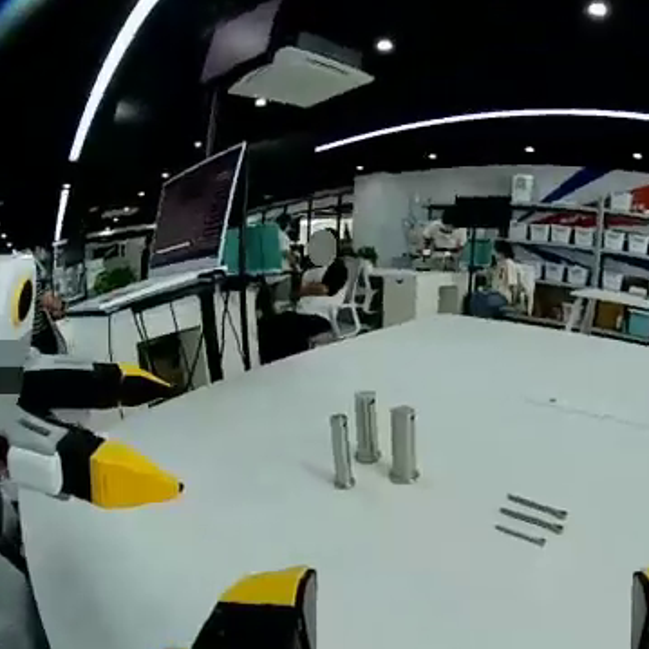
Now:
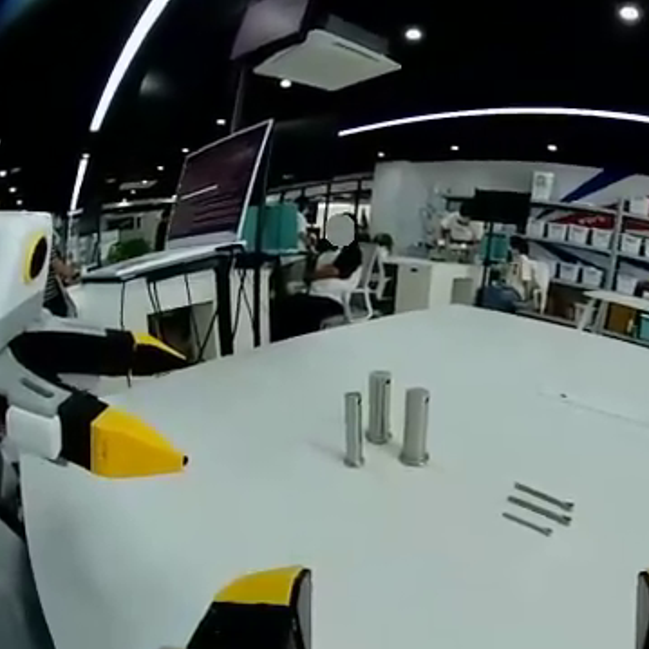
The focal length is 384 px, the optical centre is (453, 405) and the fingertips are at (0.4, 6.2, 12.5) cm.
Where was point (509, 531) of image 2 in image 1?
[502, 543]
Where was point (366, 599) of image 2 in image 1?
[362, 616]
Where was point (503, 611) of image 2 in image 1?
[498, 624]
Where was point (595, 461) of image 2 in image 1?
[586, 466]
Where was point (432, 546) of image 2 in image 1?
[426, 562]
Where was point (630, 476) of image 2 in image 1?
[621, 478]
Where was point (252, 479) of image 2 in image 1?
[245, 505]
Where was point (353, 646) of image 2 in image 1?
out of view
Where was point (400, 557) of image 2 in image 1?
[394, 574]
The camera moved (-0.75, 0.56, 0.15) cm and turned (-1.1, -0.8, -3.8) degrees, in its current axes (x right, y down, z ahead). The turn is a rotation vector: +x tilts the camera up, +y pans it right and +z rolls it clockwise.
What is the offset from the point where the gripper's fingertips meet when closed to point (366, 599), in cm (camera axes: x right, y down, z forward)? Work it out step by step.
Match in image 1: (362, 616)
Lens distortion: too large to triangulate
Depth by eye ≈ 18.7 cm
Right of the camera ≈ -4.8 cm
Down from the camera ≈ 10.6 cm
Offset = (right, down, depth) - fingertips = (-4.8, 10.6, 18.7) - (0.4, 6.2, 12.5) = (-5.2, 4.4, 6.2) cm
Between the fingers? no
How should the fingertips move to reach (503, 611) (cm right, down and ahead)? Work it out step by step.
Match in image 1: (498, 624)
Lens distortion: too large to triangulate
Depth by eye ≈ 19.0 cm
Right of the camera ≈ 2.8 cm
Down from the camera ≈ 11.5 cm
Offset = (right, down, depth) - fingertips = (2.8, 11.5, 19.0) - (0.4, 6.2, 12.5) = (2.4, 5.3, 6.5) cm
Between the fingers? no
